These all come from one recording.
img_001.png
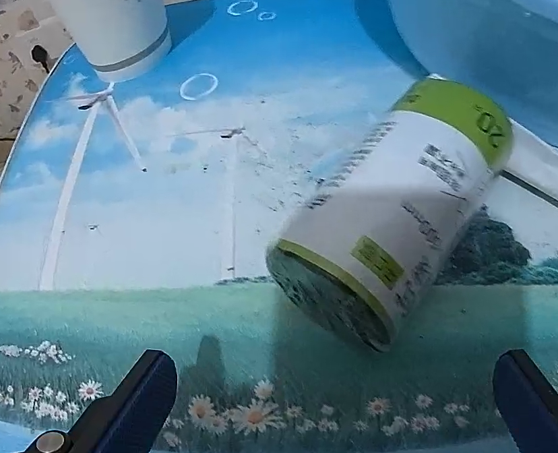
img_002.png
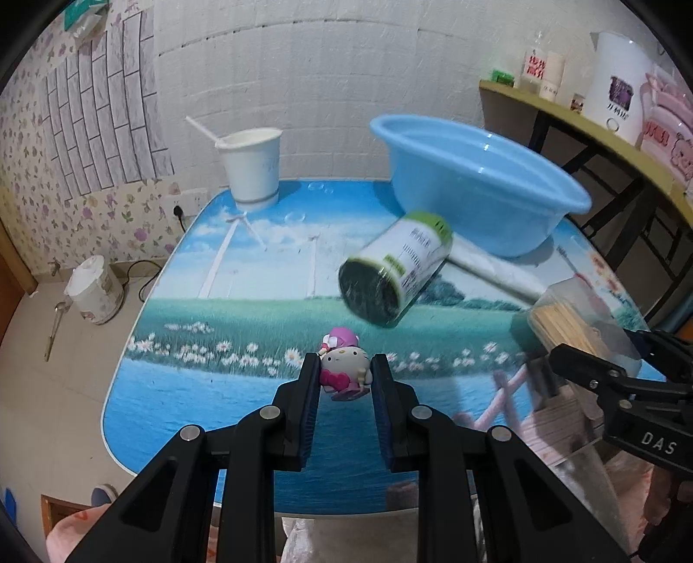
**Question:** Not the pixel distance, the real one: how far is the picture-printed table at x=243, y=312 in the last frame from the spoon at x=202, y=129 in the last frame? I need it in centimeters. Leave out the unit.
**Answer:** 20.2

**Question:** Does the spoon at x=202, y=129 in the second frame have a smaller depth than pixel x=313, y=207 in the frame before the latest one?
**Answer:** No

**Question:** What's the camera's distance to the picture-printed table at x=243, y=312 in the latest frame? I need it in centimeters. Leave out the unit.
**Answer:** 18.1

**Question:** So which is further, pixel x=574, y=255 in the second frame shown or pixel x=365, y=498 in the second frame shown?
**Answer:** pixel x=574, y=255 in the second frame shown

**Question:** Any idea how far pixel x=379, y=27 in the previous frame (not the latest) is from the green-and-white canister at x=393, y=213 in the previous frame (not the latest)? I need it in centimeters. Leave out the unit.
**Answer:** 16.7

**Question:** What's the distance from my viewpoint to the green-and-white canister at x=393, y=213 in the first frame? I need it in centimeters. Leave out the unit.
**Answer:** 10.8

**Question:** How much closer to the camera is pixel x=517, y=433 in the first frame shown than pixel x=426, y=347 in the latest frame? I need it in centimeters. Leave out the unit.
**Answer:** 8.6

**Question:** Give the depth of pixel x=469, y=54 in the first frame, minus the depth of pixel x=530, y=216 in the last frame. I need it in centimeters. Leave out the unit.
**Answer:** -2.9

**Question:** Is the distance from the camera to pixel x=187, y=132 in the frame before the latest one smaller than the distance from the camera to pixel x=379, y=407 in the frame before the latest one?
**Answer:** No

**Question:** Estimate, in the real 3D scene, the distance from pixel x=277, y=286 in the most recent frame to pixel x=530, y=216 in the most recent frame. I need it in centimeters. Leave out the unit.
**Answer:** 21.2

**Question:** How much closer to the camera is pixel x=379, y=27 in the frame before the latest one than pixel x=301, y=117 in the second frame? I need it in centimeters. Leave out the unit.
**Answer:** 35.0

